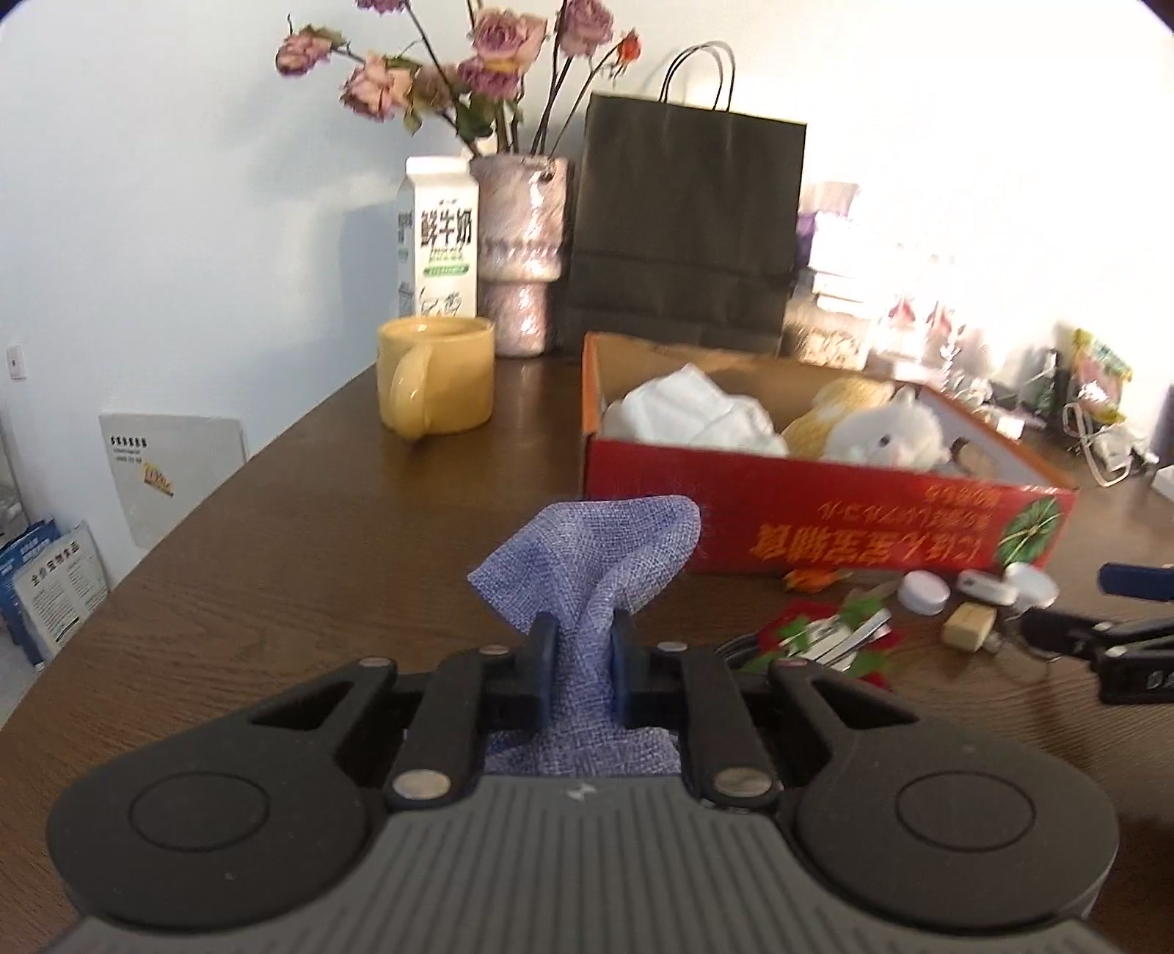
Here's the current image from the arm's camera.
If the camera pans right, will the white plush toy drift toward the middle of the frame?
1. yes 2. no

1

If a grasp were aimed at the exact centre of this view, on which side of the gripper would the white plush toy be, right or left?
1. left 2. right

2

